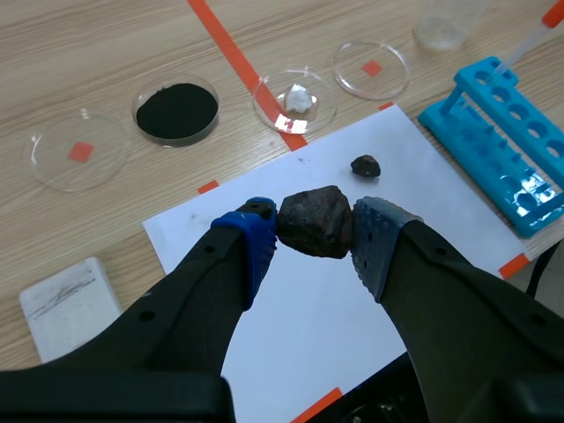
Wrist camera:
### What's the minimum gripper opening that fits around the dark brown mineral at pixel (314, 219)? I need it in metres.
Roughly 0.031 m.

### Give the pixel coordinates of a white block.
(69, 299)

